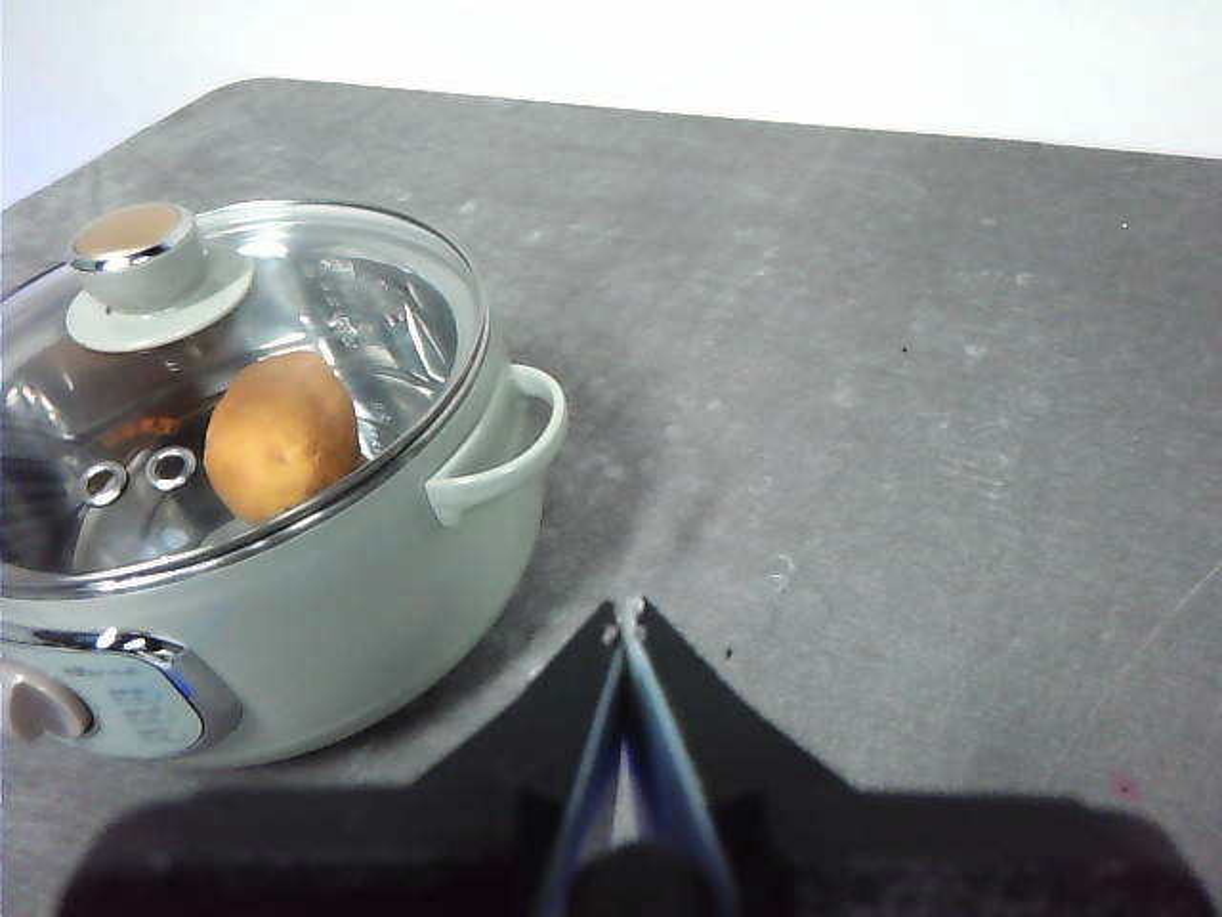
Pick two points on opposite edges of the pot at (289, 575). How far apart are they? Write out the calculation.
Real size: about 26.3 cm
Edge pixels: (284, 201), (284, 757)
Size in pixels = 757 - 201 = 556 px
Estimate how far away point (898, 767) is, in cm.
34.0
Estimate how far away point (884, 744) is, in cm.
34.7
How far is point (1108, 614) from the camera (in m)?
0.378
